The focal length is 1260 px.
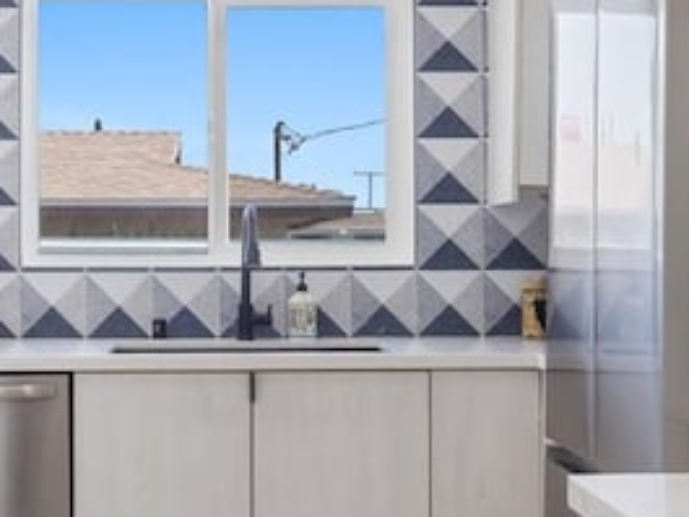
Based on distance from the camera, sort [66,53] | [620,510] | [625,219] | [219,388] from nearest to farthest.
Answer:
1. [620,510]
2. [625,219]
3. [219,388]
4. [66,53]

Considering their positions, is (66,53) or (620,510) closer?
(620,510)

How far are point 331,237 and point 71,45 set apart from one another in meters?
1.02

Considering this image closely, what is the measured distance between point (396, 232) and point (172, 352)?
3.05ft

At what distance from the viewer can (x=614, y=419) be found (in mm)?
2492

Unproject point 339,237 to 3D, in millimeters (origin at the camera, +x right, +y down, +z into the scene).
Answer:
(-19, -66, 4011)

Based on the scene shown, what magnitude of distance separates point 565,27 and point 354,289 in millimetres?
1381

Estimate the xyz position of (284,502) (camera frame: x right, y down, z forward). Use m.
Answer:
(-0.16, 0.64, 3.32)

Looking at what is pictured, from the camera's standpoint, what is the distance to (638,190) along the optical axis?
2364 mm

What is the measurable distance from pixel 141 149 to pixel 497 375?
1.37 meters

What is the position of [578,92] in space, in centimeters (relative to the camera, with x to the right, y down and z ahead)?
(49, -35, 269)

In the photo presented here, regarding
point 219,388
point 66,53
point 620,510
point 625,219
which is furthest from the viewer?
point 66,53

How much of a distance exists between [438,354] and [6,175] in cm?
147

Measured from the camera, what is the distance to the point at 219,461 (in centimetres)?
331

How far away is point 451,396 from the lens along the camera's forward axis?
337 cm

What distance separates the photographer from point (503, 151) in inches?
149

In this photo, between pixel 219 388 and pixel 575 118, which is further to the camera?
pixel 219 388

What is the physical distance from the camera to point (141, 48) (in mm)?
3957

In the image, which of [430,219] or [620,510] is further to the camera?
[430,219]

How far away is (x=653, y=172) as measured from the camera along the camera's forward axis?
230 centimetres

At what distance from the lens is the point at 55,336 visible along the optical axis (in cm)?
384

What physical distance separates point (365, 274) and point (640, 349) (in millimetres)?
1664

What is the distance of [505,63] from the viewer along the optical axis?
375cm
